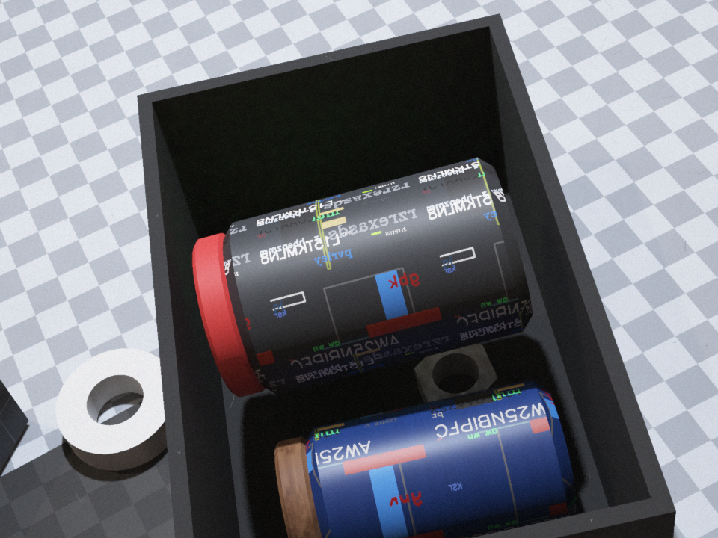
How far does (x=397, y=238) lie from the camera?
1.891 feet

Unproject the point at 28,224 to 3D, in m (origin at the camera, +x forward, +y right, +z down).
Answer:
(0.814, -0.209, -0.028)

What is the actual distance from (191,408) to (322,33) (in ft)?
1.200

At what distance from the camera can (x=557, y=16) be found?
85.7 cm

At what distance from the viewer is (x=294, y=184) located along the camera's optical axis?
2.484ft

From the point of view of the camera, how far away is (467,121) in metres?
0.740

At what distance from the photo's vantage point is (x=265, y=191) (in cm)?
75.8

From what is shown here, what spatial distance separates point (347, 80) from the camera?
69.8 centimetres

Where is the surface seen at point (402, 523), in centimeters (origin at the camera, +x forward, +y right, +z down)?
(58.5, 2.0, 11.6)

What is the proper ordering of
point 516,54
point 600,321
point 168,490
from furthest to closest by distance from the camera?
point 516,54 > point 168,490 > point 600,321

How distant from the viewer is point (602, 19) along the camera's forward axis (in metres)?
0.850

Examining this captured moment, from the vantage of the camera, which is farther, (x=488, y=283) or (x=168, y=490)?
(x=168, y=490)

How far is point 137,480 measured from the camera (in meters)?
0.689

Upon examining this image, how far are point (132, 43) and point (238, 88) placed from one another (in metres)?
0.240

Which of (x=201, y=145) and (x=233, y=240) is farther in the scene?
(x=201, y=145)

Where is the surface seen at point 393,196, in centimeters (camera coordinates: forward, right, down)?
(59.0, 1.6, -3.4)

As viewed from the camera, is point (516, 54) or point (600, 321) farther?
point (516, 54)

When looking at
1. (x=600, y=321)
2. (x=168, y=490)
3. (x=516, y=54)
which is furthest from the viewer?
(x=516, y=54)

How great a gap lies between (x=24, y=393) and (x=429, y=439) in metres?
0.267

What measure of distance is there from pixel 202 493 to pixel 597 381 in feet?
0.608

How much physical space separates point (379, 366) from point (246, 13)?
38.4 cm

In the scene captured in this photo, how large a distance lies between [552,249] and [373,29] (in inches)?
11.74

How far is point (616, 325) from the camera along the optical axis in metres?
0.706
